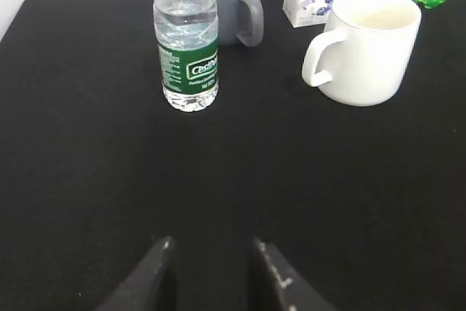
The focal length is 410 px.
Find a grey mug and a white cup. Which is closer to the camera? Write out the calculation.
Grey mug: pixel (240, 13), depth ≈ 46.7 cm
White cup: pixel (356, 61), depth ≈ 39.3 cm
Depths: 39.3 < 46.7
Answer: white cup
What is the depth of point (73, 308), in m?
0.283
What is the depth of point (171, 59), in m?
0.375
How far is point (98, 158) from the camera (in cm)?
37.8
